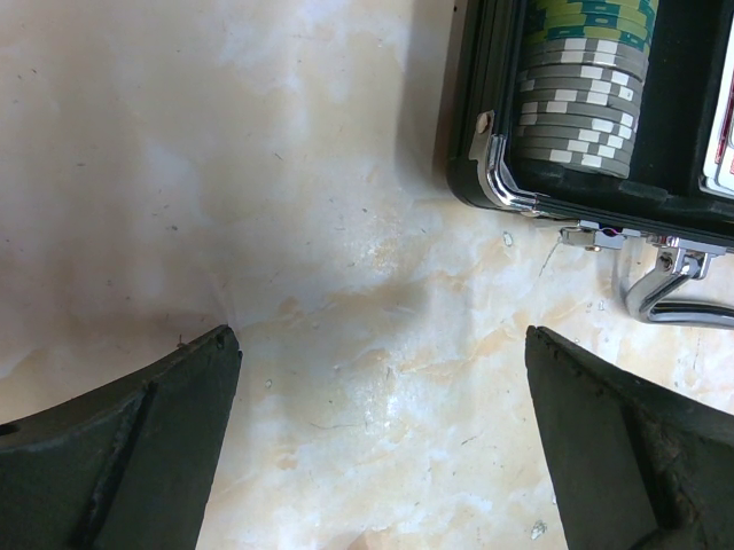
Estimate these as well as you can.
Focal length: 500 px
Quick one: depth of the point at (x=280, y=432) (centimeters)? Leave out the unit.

16.6

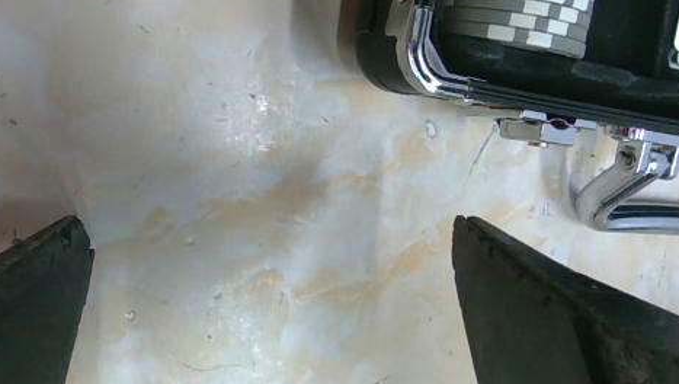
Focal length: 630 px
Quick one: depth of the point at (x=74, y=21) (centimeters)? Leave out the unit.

13.8

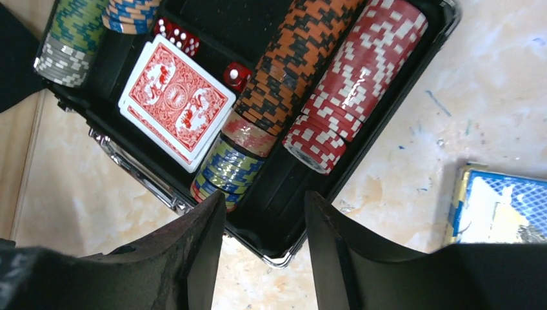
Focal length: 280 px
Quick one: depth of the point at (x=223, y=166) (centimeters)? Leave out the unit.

19.4

